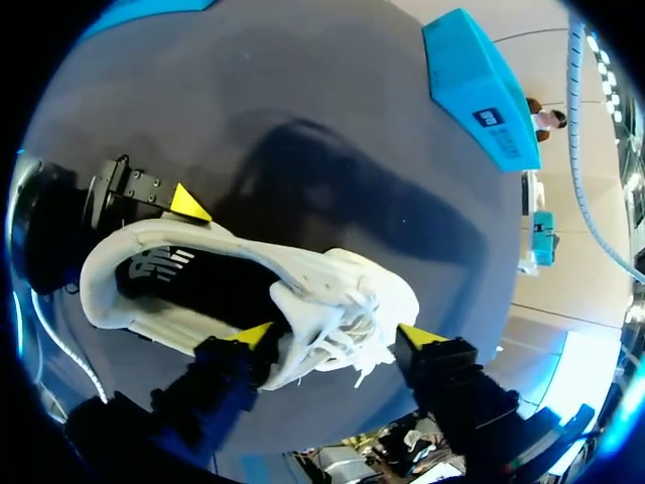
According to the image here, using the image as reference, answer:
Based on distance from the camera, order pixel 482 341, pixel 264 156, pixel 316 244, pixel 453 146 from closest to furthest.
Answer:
pixel 264 156, pixel 316 244, pixel 453 146, pixel 482 341

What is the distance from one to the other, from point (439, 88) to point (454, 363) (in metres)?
0.410

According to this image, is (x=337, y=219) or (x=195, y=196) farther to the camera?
(x=337, y=219)

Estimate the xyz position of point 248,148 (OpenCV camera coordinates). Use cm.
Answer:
(-8.3, -9.4, 17.2)

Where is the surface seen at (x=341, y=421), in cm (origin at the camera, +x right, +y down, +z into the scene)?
(0.7, 28.3, 26.0)

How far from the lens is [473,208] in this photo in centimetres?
36.3

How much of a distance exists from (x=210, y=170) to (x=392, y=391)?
16.45 inches

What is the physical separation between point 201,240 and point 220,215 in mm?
76

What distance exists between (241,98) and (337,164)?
128 mm

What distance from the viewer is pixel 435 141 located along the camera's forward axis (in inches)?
11.52

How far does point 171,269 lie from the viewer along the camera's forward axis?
0.123 m

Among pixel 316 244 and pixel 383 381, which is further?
pixel 383 381

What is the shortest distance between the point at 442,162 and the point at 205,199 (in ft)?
1.127

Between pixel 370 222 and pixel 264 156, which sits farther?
pixel 370 222

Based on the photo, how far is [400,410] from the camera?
0.334 metres

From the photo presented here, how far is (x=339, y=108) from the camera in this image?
0.210m

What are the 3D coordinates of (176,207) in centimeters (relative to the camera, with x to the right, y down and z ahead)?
(-11.4, -2.9, 11.8)

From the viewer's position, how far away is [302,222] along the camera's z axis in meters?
0.206

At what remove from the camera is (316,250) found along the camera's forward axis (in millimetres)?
216

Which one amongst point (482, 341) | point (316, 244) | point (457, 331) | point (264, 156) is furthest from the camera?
point (482, 341)

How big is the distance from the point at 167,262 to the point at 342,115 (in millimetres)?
230

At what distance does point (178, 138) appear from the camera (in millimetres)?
137

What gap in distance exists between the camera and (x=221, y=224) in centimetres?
16.9
